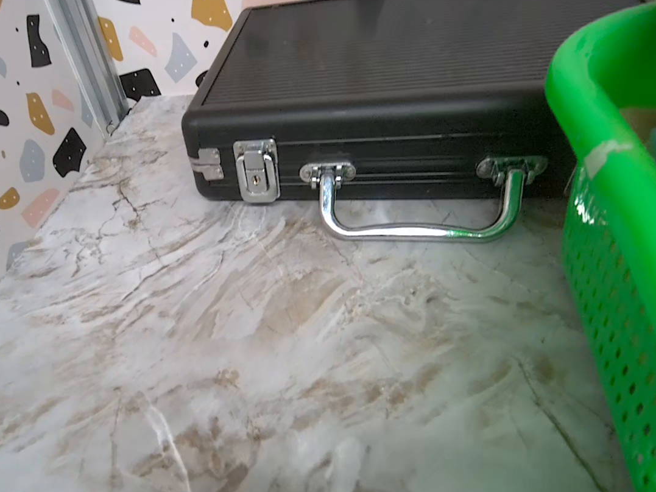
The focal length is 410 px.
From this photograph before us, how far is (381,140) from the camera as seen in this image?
26.4cm

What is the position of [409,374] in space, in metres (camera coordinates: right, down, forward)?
(0.037, 0.059, 0.204)

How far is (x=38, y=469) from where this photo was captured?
0.536ft

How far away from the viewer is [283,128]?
0.26m

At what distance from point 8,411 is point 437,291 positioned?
0.798ft

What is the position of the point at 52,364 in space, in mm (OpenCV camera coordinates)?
(-160, 64, 206)

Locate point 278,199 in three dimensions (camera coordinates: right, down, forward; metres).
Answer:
(-0.038, -0.030, 0.296)

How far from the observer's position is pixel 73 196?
32.5 cm

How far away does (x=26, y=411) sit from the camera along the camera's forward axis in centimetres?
18.4

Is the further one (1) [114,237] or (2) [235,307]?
(1) [114,237]

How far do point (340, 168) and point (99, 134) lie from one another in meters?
0.33

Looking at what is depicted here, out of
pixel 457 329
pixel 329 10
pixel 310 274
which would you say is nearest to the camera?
pixel 457 329

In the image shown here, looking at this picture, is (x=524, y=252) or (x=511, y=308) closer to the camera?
(x=511, y=308)

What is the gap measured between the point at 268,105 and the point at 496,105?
12.6 centimetres

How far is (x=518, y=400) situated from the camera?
0.639 feet

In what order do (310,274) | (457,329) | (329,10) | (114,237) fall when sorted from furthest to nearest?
(329,10) → (114,237) → (310,274) → (457,329)

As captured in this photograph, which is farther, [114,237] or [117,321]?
[114,237]

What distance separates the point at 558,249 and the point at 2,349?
1.089 ft

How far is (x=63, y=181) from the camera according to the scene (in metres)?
0.39

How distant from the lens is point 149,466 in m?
0.17

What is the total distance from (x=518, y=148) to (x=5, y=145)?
15.43 inches

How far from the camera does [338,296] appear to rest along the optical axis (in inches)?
9.43

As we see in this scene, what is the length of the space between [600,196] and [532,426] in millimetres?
93
